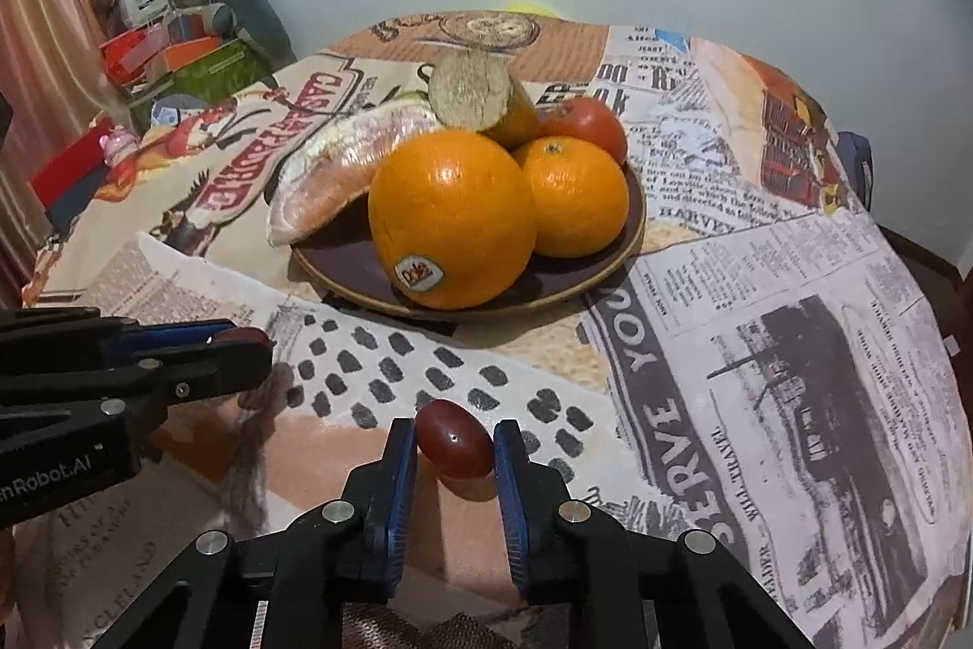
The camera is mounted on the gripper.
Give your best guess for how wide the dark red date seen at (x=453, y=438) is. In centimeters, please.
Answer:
1.9
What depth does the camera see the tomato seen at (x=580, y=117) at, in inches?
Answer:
7.4
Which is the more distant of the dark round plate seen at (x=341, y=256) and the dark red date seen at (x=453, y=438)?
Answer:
dark round plate
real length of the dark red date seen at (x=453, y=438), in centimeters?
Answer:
2.8
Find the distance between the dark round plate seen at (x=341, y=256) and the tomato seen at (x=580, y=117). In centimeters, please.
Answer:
14.1
